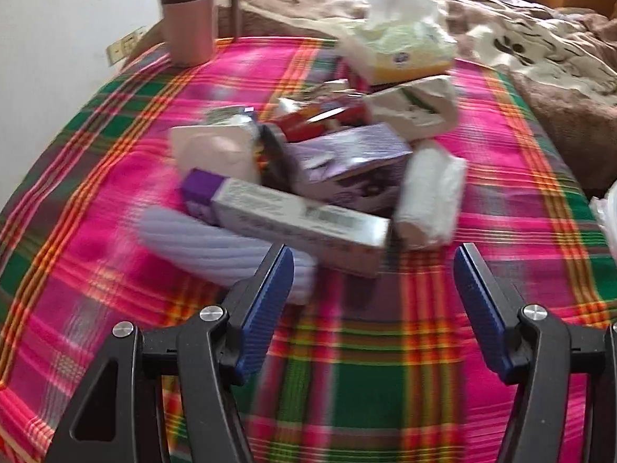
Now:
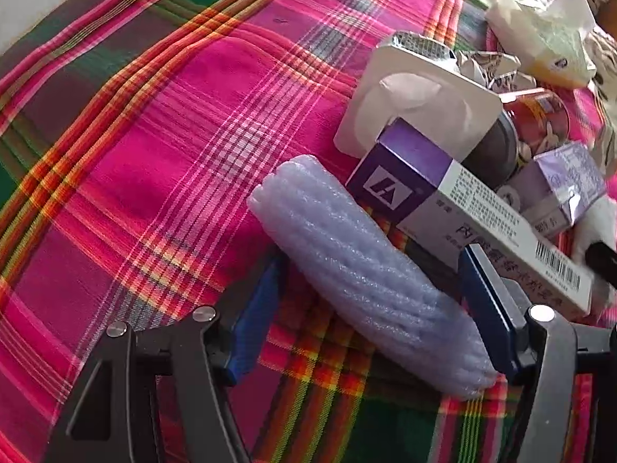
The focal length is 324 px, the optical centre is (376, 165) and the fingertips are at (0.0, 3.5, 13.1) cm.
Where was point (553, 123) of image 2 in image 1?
[340, 117]
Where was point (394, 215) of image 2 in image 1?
[213, 224]
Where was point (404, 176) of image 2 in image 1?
[199, 198]
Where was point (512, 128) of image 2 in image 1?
[282, 137]
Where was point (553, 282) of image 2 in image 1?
[324, 231]
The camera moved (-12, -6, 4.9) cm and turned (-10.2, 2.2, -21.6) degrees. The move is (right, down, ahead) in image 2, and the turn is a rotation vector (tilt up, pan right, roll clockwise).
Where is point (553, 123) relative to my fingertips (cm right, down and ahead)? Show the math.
Same point in image 1: (340, 117)
Lens distortion: too large to triangulate
Depth ≈ 17.2 cm
Right of the camera ≈ 10.6 cm
Down from the camera ≈ -2.6 cm
From the fingertips = (right, down, depth) − fingertips = (10.6, -2.6, 17.2) − (0.0, 3.5, 13.1) = (10.6, -6.1, 4.1) cm
Between the fingers? no
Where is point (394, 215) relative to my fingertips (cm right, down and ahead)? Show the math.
Same point in image 1: (213, 224)
Lens distortion: too large to triangulate
Depth ≈ 13.8 cm
Right of the camera = (x − centre x) × depth / focal length = (394 − 376) × 13.8 / 324 = 0.8 cm
Down from the camera = (y − centre y) × depth / focal length = (215 − 165) × 13.8 / 324 = 2.1 cm
From the fingertips = (right, down, depth) − fingertips = (0.8, 2.1, 13.8) − (0.0, 3.5, 13.1) = (0.8, -1.4, 0.7) cm
Between the fingers? maybe
